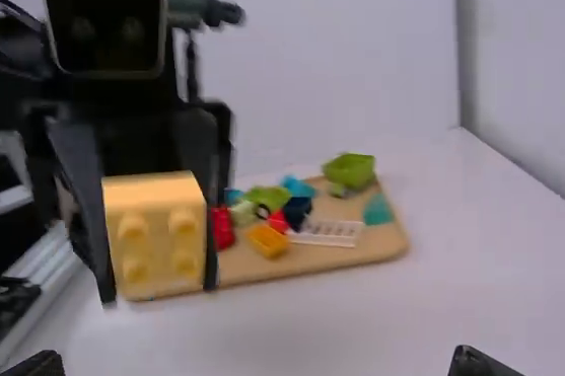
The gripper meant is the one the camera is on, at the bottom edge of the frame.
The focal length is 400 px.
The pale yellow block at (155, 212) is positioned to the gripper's left.
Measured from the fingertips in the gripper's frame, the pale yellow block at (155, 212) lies 1.3 inches to the left, 0.8 inches up and 1.9 inches forward.
